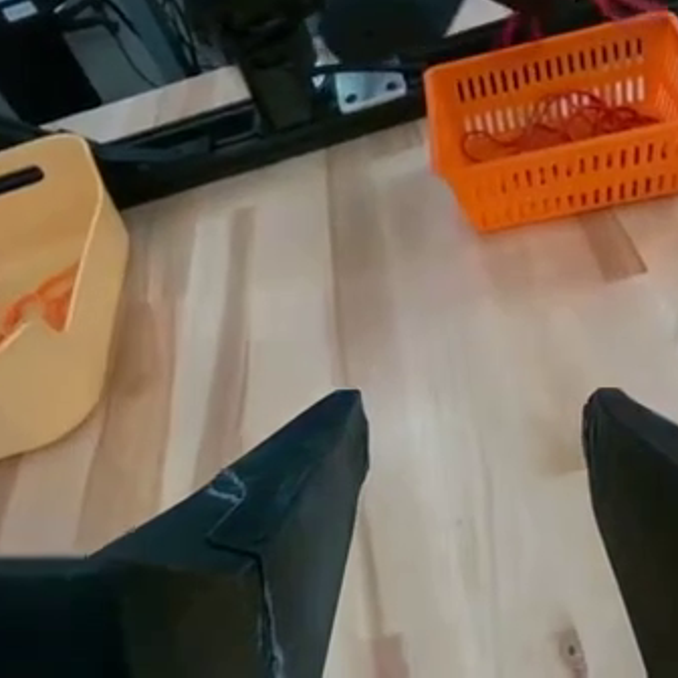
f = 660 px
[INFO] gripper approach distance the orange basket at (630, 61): 34.0 cm
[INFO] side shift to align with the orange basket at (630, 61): right 11.8 cm
